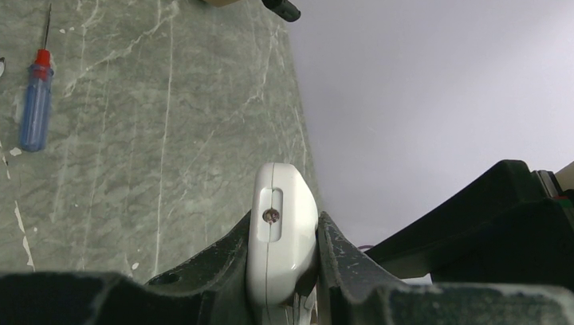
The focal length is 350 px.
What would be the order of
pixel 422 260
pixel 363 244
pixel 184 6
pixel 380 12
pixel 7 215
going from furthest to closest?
pixel 363 244 → pixel 380 12 → pixel 184 6 → pixel 7 215 → pixel 422 260

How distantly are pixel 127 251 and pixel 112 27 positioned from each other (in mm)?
231

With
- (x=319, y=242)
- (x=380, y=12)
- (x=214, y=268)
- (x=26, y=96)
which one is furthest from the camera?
(x=380, y=12)

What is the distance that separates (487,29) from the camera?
25.72 inches

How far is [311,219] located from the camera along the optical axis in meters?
0.11

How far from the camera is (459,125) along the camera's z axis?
69.1 cm

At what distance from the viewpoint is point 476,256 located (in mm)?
159

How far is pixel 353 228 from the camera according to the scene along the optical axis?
31.97 inches

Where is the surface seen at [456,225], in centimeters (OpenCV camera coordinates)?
(7.5, 2.8, 14.7)

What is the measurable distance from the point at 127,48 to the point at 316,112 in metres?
0.50

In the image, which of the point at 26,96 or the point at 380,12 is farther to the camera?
the point at 380,12

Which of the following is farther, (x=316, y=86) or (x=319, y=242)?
(x=316, y=86)

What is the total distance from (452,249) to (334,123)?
66.5 centimetres

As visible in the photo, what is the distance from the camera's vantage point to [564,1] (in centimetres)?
59.6

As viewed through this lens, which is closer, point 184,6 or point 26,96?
point 26,96

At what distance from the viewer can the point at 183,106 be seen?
44.7 cm

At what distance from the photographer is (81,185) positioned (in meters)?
0.31

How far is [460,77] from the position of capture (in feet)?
2.24

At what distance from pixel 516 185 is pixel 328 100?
2.274 ft

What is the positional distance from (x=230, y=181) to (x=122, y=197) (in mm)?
181

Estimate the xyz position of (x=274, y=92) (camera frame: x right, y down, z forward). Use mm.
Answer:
(-23, -138, 687)

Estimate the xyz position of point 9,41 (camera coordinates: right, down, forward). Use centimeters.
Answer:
(-21.7, -9.4, 28.4)

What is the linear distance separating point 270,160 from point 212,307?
0.57 m
